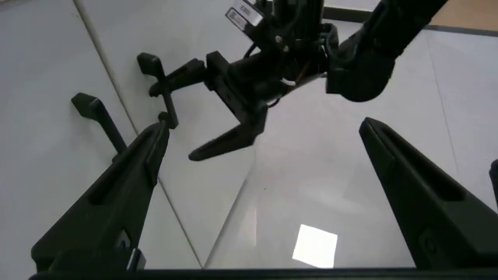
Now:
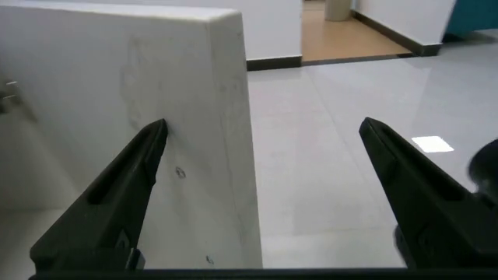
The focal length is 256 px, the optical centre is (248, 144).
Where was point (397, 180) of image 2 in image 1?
on the gripper
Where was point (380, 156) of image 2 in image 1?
on the gripper
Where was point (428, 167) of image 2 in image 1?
on the gripper
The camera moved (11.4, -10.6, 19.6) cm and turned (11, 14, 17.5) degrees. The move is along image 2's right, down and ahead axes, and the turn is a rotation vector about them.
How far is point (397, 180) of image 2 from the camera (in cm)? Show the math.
Match in image 1: it moves with the camera, so can't triangulate
Estimated depth ≈ 9.4 cm
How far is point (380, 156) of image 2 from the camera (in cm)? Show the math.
Match in image 1: it moves with the camera, so can't triangulate
Estimated depth ≈ 10.4 cm
